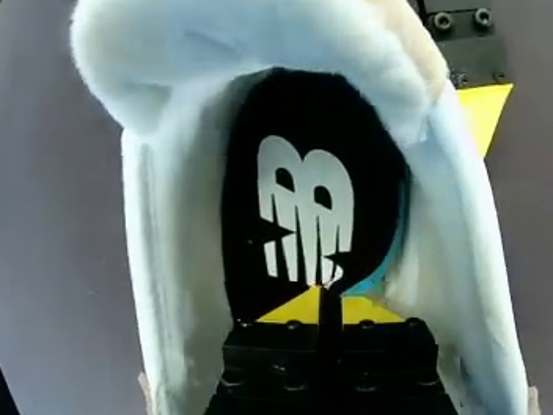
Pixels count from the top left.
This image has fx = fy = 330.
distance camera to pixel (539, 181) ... 11.7 centimeters
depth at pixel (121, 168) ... 17.2 centimeters
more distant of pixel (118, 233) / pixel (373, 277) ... pixel (118, 233)
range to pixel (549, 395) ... 11.7 centimeters
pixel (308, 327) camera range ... 8.0 centimeters
